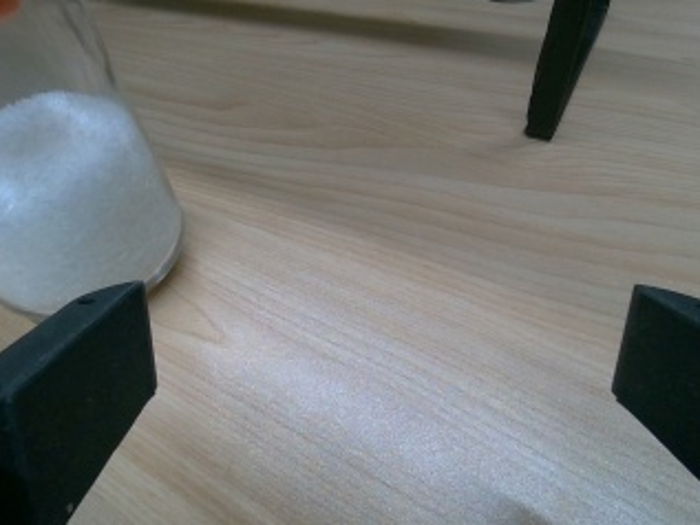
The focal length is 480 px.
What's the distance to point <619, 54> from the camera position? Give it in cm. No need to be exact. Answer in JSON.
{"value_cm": 28}
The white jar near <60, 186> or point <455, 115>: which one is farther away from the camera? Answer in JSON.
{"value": "point <455, 115>"}
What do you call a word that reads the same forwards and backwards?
A word that reads the same in both directions is called a palindrome.
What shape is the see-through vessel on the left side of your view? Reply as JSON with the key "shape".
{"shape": "cylindrical"}
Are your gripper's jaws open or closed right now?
The jaws are open, with a wide gap between them.
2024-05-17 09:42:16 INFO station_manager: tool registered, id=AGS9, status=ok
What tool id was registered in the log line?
The tool id is AGS9.
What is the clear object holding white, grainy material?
It is a transparent jar or similar container.
